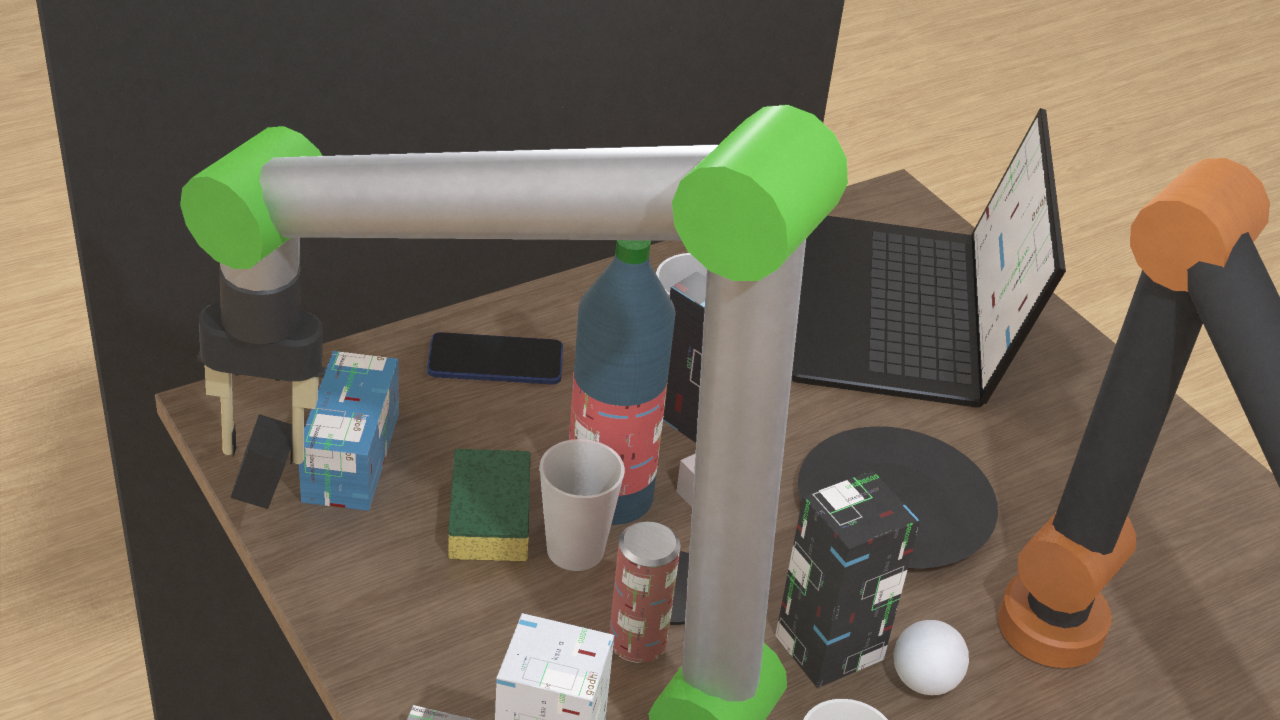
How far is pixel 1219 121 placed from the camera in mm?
4152

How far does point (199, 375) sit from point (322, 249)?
20.9 cm

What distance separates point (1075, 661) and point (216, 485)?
0.829 metres

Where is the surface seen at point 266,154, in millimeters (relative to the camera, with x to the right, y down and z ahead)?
(-286, -157, 1305)

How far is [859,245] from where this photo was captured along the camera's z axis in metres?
2.027

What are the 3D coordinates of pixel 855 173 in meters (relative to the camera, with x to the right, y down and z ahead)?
(0.486, -0.421, 3.848)

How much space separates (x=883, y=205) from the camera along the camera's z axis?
2.117 m

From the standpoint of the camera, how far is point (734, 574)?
1.246 m

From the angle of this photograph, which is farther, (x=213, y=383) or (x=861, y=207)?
(x=861, y=207)

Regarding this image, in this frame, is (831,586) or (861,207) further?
(861,207)

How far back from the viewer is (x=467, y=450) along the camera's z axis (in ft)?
5.466

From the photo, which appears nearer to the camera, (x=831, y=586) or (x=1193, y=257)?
(x=1193, y=257)

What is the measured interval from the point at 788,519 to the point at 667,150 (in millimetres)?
665

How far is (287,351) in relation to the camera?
1.407m

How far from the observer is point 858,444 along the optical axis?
175.7cm

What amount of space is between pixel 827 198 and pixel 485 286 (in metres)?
1.143

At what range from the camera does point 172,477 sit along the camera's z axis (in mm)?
2078
